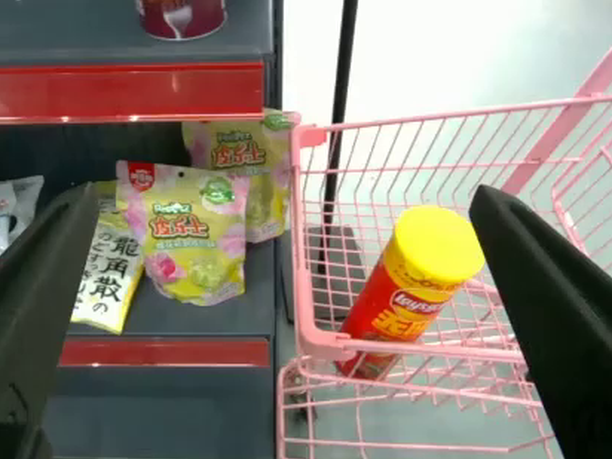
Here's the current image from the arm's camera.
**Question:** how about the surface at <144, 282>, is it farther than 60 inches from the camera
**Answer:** no

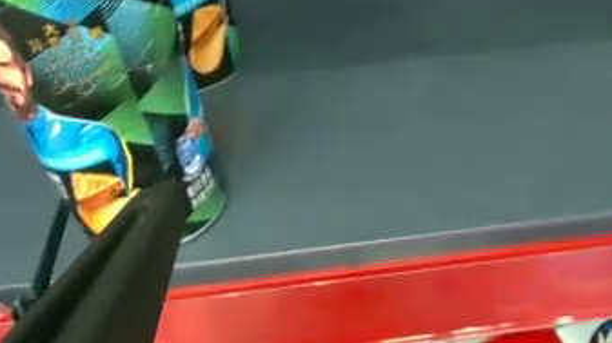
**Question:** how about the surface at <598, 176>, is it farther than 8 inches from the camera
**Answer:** yes

